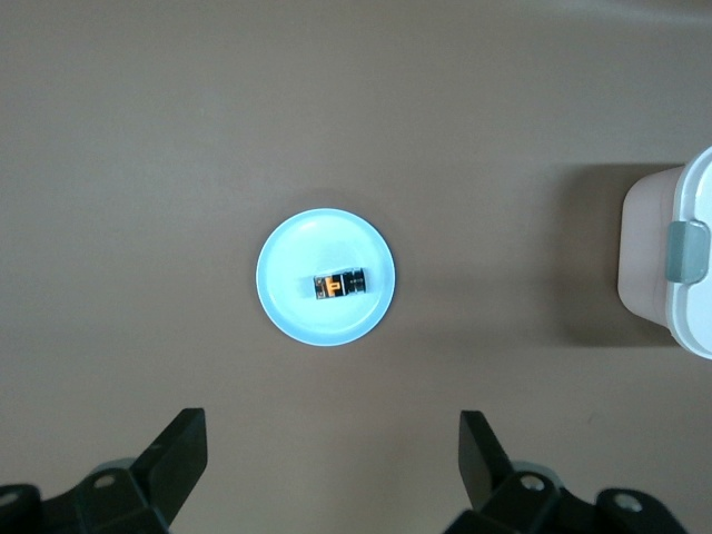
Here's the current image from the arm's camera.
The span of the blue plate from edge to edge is 0.187 metres.
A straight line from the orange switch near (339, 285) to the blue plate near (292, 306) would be 0.082 metres long.
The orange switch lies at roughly 0.563 metres from the camera.
